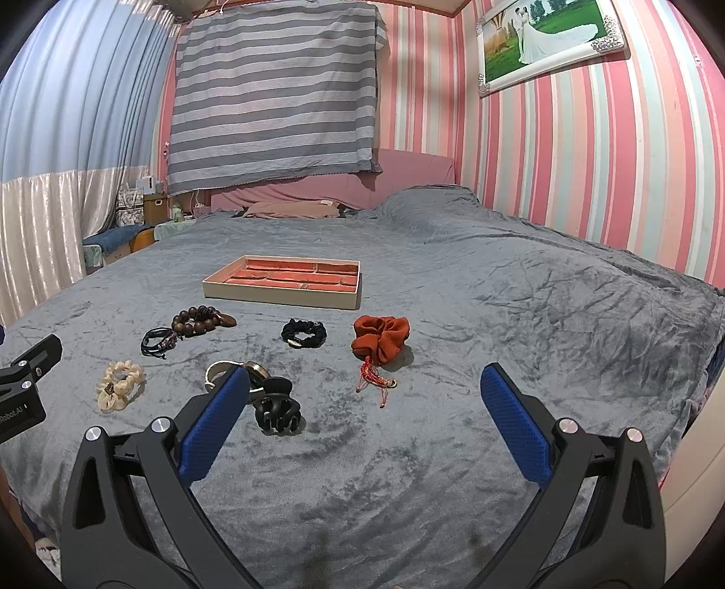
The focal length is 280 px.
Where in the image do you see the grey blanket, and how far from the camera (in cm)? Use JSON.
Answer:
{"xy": [521, 317], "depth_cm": 46.4}

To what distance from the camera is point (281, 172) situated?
6.390 ft

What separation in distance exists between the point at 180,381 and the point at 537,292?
0.643 metres

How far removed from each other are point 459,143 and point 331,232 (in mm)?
1556

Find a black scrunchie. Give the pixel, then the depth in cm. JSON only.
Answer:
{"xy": [304, 333], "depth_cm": 43.8}

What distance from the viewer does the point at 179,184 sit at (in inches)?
72.33

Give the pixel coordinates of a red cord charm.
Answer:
(376,383)

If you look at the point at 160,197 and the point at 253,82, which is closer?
the point at 253,82

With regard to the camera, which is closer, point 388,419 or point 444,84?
point 388,419

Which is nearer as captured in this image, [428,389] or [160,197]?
[428,389]

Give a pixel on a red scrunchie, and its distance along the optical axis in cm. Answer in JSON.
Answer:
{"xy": [381, 340], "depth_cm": 36.2}

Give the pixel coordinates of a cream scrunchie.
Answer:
(119,384)

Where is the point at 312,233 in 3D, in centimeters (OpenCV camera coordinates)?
(-22.6, -24.9, 124.4)

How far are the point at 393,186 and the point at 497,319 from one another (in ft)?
6.035

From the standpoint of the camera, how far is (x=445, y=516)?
16.3cm

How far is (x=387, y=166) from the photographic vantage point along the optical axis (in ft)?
6.794

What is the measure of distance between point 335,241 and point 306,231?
26.9 centimetres

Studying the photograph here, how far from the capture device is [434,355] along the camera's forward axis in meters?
0.399

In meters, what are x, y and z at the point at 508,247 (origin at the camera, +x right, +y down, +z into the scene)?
(0.404, -0.114, 0.694)

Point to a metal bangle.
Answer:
(259, 370)

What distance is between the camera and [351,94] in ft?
5.864

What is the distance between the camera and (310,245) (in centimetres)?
103.0

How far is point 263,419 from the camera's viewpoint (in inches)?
9.36
